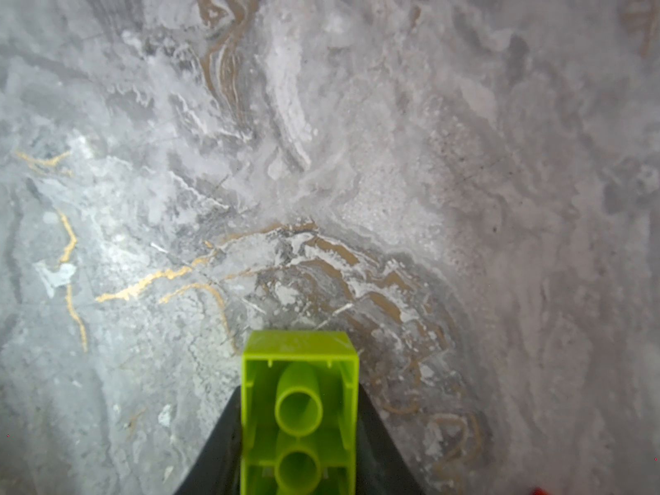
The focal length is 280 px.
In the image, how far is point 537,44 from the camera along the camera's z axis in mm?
103

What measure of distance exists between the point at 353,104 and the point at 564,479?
5.77 inches

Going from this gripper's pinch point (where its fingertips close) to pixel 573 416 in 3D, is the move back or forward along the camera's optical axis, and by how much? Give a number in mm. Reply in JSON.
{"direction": "forward", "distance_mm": 20}

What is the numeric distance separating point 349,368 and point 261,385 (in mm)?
27

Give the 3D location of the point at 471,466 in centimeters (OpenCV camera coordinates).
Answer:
(5.0, 7.4, 11.0)

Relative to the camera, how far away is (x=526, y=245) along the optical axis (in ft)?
0.352

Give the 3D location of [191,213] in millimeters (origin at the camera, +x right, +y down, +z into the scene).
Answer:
(-48, -11, 90)

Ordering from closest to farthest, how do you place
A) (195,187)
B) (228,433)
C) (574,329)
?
1. (228,433)
2. (195,187)
3. (574,329)

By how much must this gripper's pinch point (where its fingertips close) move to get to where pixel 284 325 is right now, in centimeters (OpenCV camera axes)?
(-0.2, -2.3, 0.3)

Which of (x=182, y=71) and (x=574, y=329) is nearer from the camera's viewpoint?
(x=182, y=71)

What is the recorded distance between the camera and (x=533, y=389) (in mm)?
111

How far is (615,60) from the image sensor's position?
10.8 centimetres

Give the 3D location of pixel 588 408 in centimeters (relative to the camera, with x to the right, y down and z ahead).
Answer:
(9.1, 5.4, 11.4)

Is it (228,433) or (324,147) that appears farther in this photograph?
(324,147)

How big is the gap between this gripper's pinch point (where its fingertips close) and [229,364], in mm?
24

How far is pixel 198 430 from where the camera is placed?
0.095 meters

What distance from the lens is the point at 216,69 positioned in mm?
89

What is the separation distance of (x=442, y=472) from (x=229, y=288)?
9.9cm

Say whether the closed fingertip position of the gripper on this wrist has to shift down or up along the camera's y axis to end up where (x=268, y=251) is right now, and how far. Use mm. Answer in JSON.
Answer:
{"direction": "up", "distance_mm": 48}

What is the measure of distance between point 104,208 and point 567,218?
0.161 meters

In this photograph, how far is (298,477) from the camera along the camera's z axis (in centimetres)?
7.8

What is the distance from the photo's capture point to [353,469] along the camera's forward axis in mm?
77

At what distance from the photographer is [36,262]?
0.084 metres

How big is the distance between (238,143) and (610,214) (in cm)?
13.1

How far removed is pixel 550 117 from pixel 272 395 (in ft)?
0.414

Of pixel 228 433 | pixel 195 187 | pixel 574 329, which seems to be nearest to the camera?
pixel 228 433

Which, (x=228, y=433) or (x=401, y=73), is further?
(x=401, y=73)
